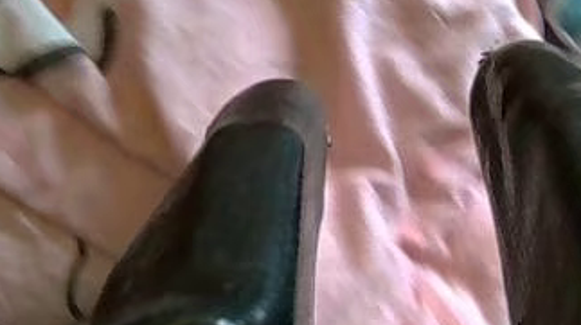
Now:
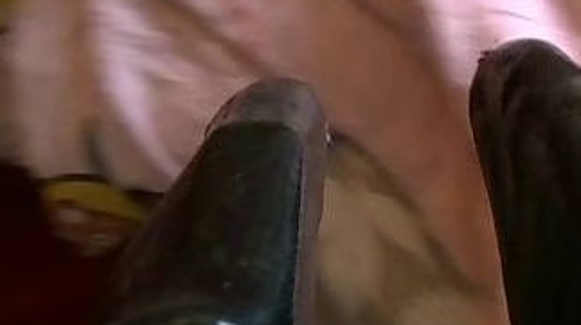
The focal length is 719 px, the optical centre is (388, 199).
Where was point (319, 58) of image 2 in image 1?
[120, 217]
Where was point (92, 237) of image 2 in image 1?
out of view
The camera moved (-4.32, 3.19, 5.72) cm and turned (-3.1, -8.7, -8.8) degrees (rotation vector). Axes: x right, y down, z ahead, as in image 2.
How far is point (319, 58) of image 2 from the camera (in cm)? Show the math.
Match in image 1: (120, 217)
Lens distortion: small
Corrected for the turn = (120, 217) rotated by (3.1, 8.7, 8.8) degrees = (241, 147)
Disparity in y = 147 - 58 = 89 px
Pixels from centre = 147 - 199 = -52 px
Depth = (focal length * move down - pixels from centre * move ahead) / disparity = (719 * 3.19 - (-52) * 5.72) / 89 = (2293.61 - (-297.44)) / 89 = 2591.05 / 89 = 29.1 cm
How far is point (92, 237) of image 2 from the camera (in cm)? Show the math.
Match in image 1: out of view, so can't triangulate
Depth by eye: about 34.7 cm
